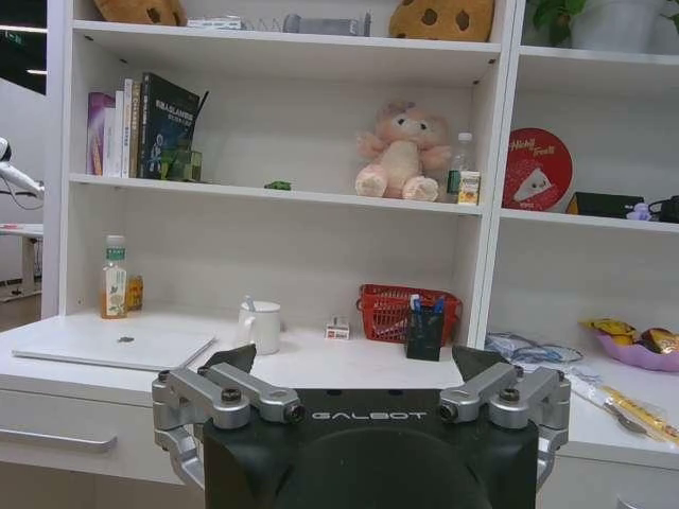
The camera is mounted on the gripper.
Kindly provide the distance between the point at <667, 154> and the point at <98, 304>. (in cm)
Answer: Best guess: 159.6 cm.
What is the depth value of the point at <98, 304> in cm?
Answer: Looks like 113.7 cm.
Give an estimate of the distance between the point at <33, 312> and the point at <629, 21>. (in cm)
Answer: approx 424.7 cm
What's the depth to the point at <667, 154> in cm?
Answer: The camera is 109.8 cm from the point at <667, 154>.
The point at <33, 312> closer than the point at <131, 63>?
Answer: no
